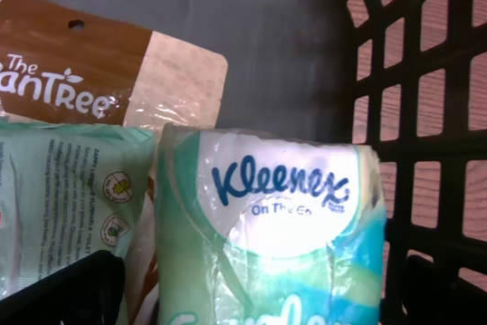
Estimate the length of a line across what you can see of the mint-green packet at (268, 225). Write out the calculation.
Physical span ≈ 5.1 cm
Opposite edges: (156, 225), (384, 225)
Span in the image = 384 − 156 = 228 px
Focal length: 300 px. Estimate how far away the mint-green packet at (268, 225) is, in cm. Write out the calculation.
Depth = focal length × physical span ÷ span in the image = 300 × 5.1 ÷ 228 = 6.7 cm
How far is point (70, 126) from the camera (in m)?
0.12
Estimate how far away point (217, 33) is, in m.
0.17
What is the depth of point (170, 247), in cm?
6.1
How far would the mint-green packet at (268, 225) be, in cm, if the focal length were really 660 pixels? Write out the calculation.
Depth = focal length × physical span ÷ span in the image = 660 × 5.1 ÷ 228 = 14.8 cm
